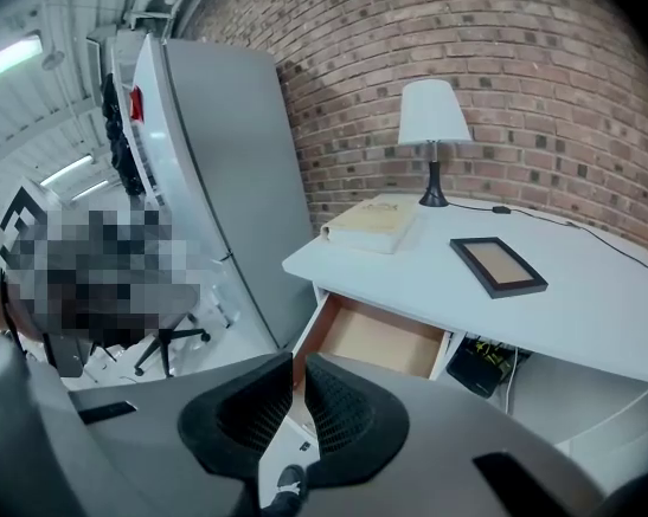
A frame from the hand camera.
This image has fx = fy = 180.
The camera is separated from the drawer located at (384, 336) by 16.9 inches.
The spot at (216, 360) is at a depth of 36.5 inches.
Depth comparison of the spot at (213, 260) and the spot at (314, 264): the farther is the spot at (213, 260).
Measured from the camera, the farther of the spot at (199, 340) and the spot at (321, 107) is the spot at (199, 340).
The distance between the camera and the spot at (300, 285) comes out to 38.9 inches.
